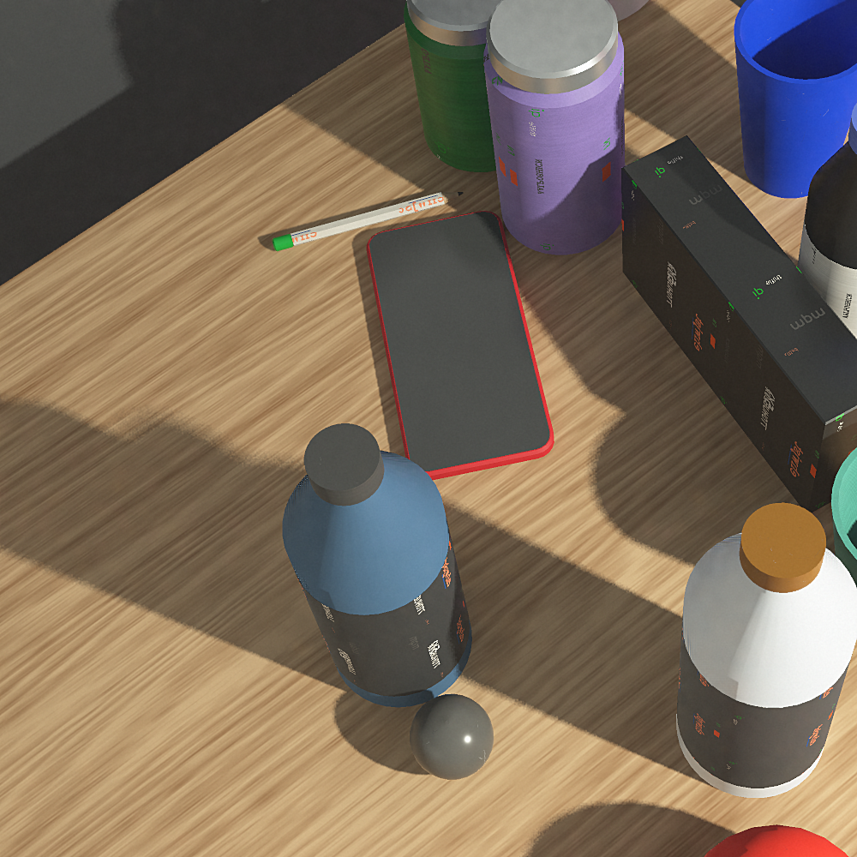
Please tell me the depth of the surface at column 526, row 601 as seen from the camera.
Roughly 79.9 cm

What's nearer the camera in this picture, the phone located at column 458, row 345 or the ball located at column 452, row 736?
The ball

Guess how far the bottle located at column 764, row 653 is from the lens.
Roughly 61.1 cm

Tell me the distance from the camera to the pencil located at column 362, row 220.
Roughly 91.8 cm

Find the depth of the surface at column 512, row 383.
Roughly 85.2 cm

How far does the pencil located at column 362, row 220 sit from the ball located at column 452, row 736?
Roughly 32.1 cm

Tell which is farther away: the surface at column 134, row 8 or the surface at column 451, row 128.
The surface at column 134, row 8

